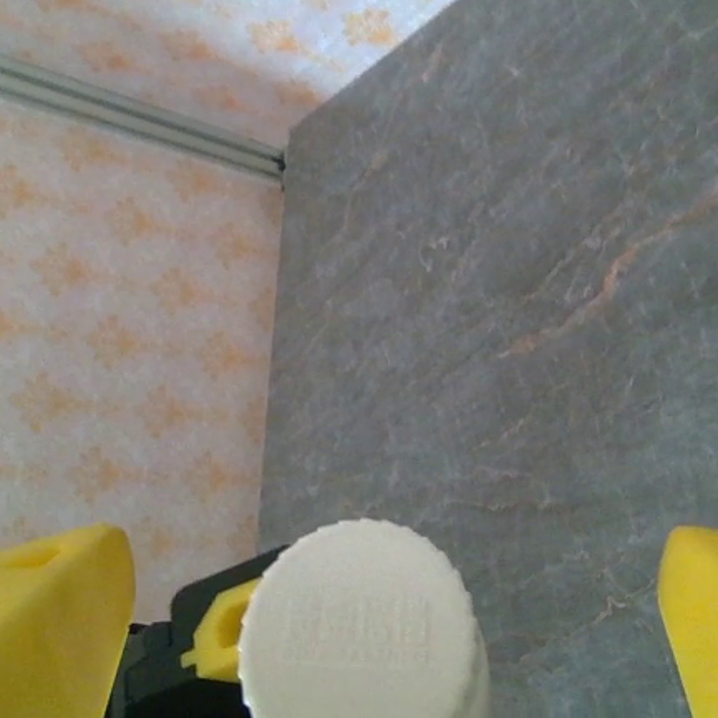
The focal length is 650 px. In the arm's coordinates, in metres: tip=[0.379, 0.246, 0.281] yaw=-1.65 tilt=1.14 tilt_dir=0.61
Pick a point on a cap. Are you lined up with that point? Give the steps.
Cap: pixel (363, 619)
Spot straight below the gripper: right of the image
Error right in the image ≈ -0.019 m
Error up in the image ≈ -0.011 m
Image right, in the arm's axes = (cos(yaw), sin(yaw)) = (cos(-1.65), sin(-1.65)) = (-0.079, -0.997)
Image up, in the arm's axes = (-sin(yaw), cos(yaw)) = (0.997, -0.079)
Move = error right * image right + error up * image up = -0.019 * (-0.079, -0.997) + (-0.011) * (0.997, -0.079) = (-0.009, 0.020) m
Goal = tip + move = (0.379, 0.246) + (-0.009, 0.020) = (0.370, 0.266) m
Distance to move = sqrt((-0.009)^2 + 0.020^2) = 0.022 m
Lined up (within 0.02 m)? 0.022 >= 0.02, so no
